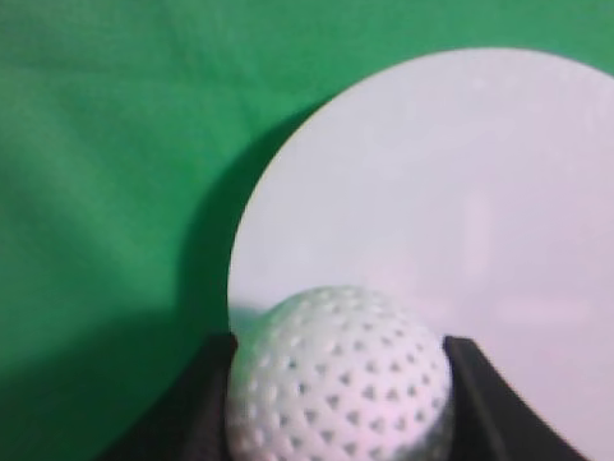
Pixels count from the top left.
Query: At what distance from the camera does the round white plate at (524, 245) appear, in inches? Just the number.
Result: 6.0
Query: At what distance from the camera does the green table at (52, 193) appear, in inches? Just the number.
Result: 7.7
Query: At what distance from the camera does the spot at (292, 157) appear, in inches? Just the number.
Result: 6.2
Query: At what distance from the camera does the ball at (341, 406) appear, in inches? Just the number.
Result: 3.6
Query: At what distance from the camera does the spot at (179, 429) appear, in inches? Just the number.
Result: 3.3
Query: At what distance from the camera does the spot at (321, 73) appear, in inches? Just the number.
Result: 6.6
